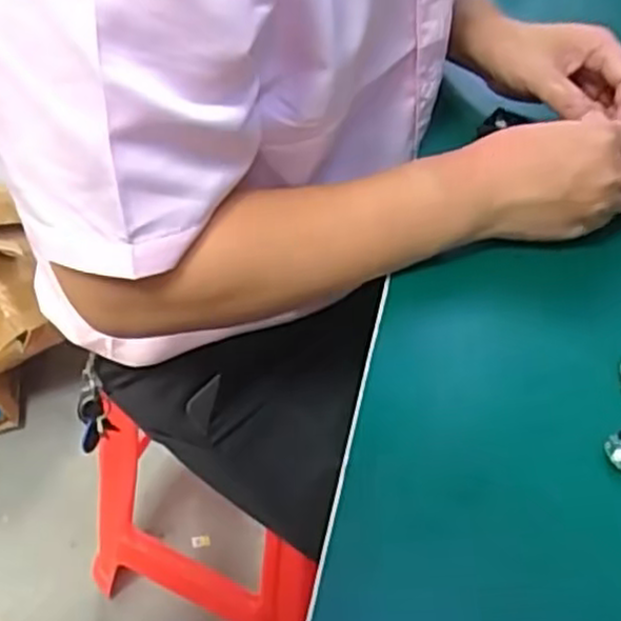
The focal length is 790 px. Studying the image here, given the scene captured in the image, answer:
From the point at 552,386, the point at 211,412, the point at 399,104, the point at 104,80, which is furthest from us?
the point at 211,412

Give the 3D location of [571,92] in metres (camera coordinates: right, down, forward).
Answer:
(0.183, -0.156, 0.577)

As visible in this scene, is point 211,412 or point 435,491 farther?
point 211,412

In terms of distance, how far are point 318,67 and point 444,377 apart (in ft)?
0.61

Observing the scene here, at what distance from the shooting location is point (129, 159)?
0.38 m

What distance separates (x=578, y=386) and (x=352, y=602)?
18.3 centimetres

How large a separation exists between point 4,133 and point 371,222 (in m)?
0.22

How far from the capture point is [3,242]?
1080 millimetres

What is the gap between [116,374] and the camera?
27.45 inches

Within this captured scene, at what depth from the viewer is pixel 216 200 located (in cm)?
42.5

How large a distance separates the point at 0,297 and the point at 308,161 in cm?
69.7

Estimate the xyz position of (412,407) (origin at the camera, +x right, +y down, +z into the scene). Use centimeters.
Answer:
(5.4, 5.2, 43.6)

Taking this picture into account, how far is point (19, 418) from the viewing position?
3.972 feet

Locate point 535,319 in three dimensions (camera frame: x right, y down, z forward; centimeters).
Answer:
(13.2, 0.5, 48.7)

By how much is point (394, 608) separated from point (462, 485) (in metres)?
0.07

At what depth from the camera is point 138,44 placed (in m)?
0.35

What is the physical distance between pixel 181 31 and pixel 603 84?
1.187 ft

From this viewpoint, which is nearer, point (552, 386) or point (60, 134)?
point (60, 134)

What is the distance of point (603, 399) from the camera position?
1.473 feet

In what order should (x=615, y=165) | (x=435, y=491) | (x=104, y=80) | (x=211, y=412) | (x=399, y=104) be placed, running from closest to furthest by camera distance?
1. (x=104, y=80)
2. (x=435, y=491)
3. (x=615, y=165)
4. (x=399, y=104)
5. (x=211, y=412)

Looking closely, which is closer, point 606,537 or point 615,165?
point 606,537

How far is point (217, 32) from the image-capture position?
1.182ft

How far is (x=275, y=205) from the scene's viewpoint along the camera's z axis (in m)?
0.46
